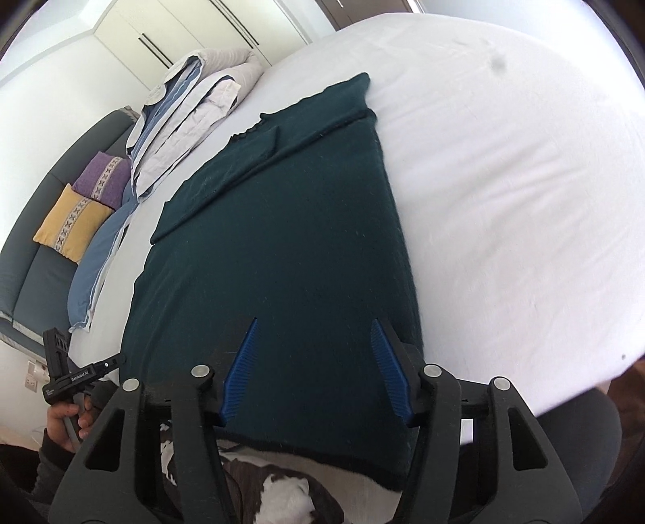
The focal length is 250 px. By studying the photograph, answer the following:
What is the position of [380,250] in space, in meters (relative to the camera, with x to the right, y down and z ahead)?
(0.048, -0.008, 0.180)

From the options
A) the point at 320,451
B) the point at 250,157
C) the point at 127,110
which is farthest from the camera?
the point at 127,110

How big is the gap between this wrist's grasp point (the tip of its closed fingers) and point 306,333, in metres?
0.05

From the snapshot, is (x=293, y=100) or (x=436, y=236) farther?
(x=293, y=100)

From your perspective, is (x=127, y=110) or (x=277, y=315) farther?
(x=127, y=110)

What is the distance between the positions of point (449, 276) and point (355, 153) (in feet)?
0.55

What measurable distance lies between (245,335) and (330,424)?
0.09 meters

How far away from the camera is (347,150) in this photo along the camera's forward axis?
0.26 m

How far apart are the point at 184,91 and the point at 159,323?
36.55 inches

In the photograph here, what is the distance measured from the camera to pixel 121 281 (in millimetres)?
540

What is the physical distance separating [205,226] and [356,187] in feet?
0.76

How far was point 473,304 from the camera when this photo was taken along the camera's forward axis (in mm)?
131

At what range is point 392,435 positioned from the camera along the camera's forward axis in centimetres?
11.4

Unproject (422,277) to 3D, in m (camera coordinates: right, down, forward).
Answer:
(0.072, 0.011, 0.158)

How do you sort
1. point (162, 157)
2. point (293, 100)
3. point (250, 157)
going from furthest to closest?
point (162, 157) → point (293, 100) → point (250, 157)

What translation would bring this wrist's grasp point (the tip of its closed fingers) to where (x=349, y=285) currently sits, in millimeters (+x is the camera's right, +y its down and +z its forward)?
(23, -19, 50)

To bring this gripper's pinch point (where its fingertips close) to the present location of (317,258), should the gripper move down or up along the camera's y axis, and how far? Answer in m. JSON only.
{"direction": "up", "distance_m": 0.039}

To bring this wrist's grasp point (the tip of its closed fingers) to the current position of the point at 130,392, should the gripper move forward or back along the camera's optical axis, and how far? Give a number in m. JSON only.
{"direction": "back", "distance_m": 0.072}

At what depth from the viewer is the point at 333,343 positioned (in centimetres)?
16.3

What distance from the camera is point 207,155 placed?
24.05 inches

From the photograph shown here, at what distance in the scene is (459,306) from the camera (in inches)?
5.34

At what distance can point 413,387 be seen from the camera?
0.07 m

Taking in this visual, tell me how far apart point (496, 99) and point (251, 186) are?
1.110 ft

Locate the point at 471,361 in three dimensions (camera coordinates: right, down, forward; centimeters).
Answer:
(9.0, 5.7, 11.6)

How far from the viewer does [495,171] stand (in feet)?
0.53

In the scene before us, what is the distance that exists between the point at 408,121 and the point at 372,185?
4.14 inches

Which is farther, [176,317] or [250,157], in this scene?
[250,157]
